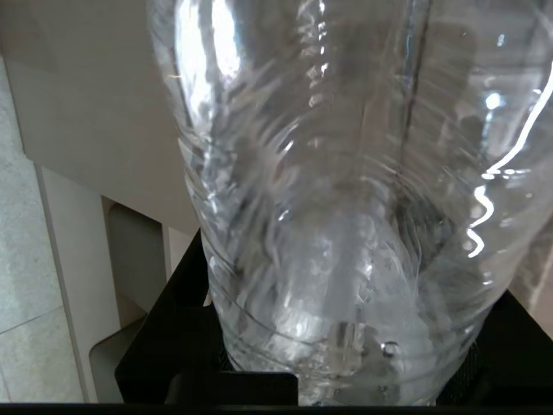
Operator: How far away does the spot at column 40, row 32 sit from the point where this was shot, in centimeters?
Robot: 51.2
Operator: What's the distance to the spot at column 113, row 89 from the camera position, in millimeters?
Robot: 445
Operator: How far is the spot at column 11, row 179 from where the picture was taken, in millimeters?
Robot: 744
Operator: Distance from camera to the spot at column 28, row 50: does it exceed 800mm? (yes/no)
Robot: No.
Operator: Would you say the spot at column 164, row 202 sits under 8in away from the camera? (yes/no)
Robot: No.
